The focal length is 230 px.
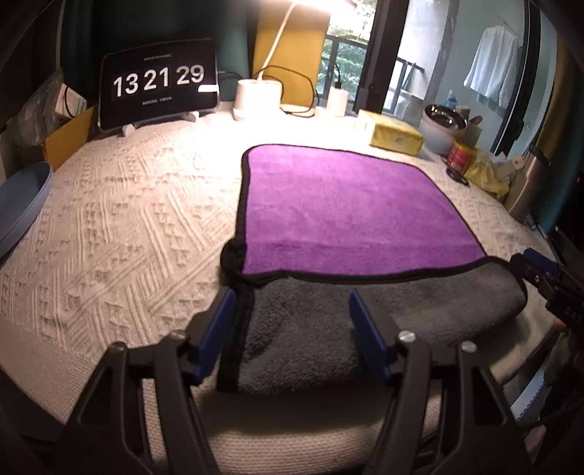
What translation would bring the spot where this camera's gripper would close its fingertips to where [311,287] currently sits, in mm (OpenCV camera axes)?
(14, -2, 10)

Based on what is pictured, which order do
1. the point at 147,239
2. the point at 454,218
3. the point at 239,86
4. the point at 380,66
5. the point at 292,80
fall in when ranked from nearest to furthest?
1. the point at 147,239
2. the point at 454,218
3. the point at 239,86
4. the point at 292,80
5. the point at 380,66

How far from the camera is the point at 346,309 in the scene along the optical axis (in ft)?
0.439

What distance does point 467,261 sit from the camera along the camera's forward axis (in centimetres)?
18.8

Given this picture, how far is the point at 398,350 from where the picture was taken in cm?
6.9

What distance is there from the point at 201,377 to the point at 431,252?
218mm

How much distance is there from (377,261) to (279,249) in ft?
0.268

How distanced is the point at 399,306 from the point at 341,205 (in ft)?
0.387

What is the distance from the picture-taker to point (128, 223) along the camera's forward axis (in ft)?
0.549

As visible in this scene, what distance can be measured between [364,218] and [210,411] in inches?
8.04

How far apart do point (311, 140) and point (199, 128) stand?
195 millimetres

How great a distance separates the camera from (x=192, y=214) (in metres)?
0.188

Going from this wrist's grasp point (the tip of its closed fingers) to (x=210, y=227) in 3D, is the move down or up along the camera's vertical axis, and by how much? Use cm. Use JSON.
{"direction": "up", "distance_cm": 4.2}

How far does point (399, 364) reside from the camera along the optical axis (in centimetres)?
6.3

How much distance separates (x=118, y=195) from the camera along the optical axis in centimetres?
18.9

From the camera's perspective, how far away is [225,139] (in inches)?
12.15

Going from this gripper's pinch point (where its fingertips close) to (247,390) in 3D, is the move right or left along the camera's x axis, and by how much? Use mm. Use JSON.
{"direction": "left", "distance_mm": 20}

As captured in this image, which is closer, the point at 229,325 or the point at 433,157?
the point at 229,325

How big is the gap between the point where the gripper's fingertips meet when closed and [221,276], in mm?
52

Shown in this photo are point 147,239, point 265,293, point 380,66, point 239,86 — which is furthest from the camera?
point 380,66

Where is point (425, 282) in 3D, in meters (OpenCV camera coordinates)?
(0.112, 0.039, 0.157)

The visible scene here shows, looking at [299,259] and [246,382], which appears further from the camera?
[299,259]

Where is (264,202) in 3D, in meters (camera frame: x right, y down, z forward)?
(-0.024, -0.032, 0.208)

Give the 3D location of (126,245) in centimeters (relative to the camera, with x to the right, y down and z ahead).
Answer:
(-13.7, 0.8, 15.1)

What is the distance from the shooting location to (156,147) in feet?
0.887

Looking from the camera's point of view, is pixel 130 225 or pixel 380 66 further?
pixel 380 66

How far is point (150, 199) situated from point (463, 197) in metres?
0.466
